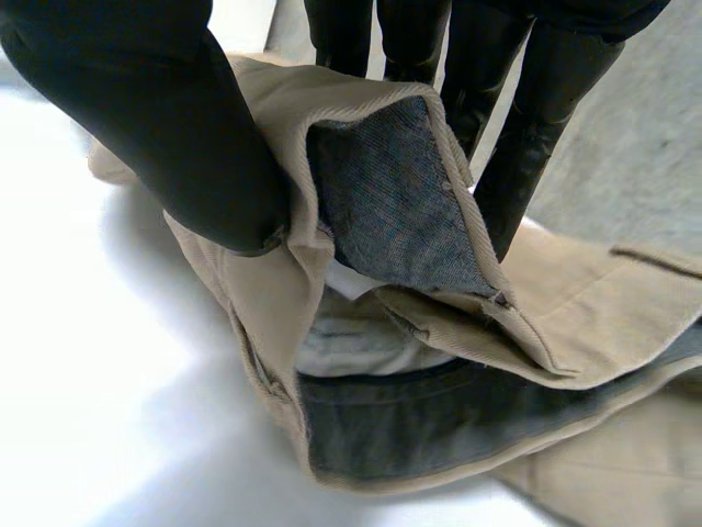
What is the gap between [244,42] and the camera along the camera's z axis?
77.9 cm

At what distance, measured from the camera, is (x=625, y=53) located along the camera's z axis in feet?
1.64

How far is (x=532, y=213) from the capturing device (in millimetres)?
600

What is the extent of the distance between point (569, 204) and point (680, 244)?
0.424 feet

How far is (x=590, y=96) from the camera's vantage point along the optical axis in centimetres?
52.9

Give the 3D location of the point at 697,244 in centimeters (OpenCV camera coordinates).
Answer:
(40.2, -1.8, 49.2)

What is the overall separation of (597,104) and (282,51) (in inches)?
22.16

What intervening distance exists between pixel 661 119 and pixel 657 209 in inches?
4.06

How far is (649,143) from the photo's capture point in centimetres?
50.2

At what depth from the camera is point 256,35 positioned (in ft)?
2.58

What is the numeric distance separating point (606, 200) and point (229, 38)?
25.76 inches

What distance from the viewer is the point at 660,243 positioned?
51.3cm

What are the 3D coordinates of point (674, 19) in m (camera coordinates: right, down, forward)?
(0.358, -0.264, 0.470)

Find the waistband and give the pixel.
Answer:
[395, 198]

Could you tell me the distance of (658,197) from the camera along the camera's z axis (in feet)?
1.66
